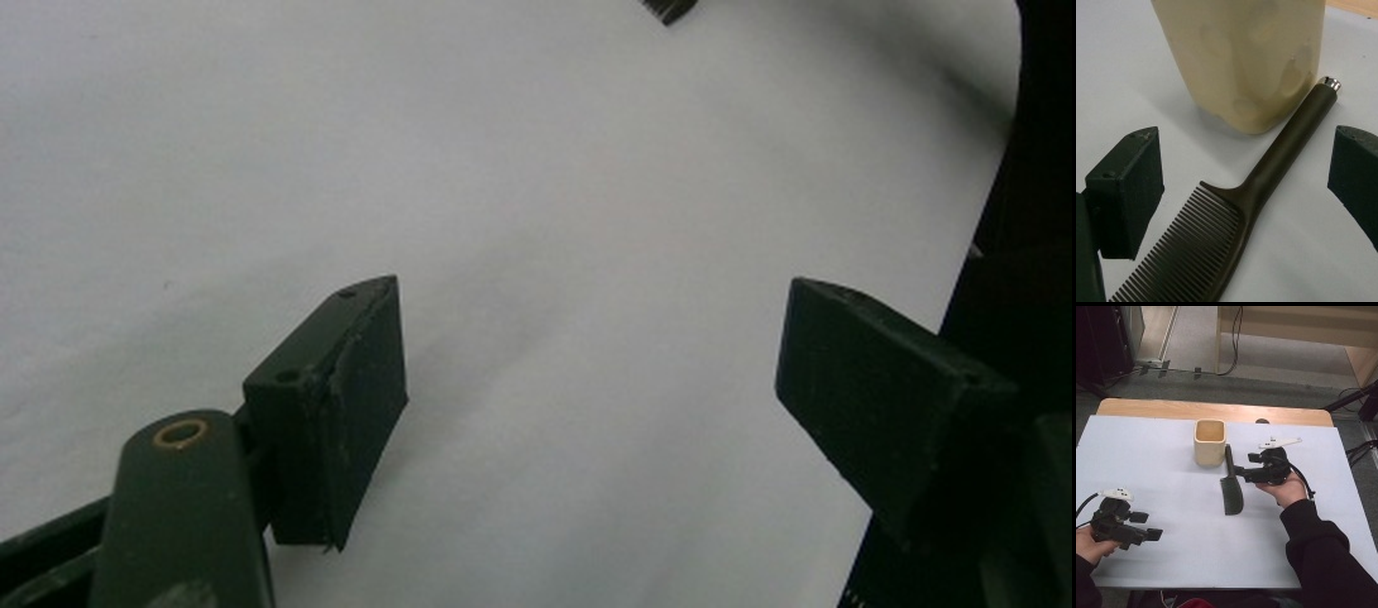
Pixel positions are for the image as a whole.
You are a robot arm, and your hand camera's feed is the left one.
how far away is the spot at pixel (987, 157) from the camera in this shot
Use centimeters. Relative to the camera, the spot at pixel (987, 157) sits at a depth of 30.3 centimeters.
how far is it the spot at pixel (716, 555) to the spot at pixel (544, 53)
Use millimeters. The direct distance between the spot at pixel (716, 555) and the spot at pixel (544, 53) works out to 171 millimeters.
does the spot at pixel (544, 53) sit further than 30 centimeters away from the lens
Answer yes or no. no
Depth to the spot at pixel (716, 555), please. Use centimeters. The camera is separated from the spot at pixel (716, 555) by 15.4 centimeters.
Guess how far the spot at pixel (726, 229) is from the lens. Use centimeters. The spot at pixel (726, 229) is at a depth of 20.0 centimeters.
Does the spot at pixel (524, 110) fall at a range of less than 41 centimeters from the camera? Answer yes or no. yes
